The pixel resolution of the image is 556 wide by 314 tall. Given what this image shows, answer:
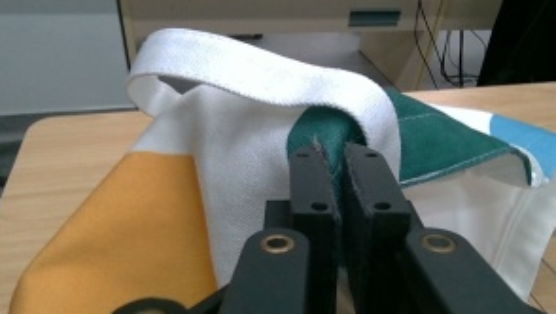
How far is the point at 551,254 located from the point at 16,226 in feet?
1.55

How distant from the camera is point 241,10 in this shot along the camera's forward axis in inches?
56.86

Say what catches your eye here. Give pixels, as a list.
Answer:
- white strap (260, 74)
- fabric (341, 156)

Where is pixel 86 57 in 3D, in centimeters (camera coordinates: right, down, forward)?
(-62.9, -32.6, 136.2)

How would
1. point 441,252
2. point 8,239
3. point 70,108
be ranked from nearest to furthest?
point 441,252
point 8,239
point 70,108

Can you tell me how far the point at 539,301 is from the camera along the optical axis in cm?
32.4

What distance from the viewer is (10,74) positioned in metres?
1.34

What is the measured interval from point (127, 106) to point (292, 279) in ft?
5.09

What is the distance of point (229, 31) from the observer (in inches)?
58.32

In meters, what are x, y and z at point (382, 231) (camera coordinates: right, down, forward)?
(0.020, 0.014, 0.077)

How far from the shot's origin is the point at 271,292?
5.9 cm

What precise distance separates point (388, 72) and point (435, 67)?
9.51 inches

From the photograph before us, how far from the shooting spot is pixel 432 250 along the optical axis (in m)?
0.07

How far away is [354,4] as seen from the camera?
152.0 centimetres

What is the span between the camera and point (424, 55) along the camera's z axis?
5.657 feet

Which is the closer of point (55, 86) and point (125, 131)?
point (125, 131)

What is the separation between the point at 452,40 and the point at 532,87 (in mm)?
1281

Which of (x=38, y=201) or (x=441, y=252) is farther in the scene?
(x=38, y=201)
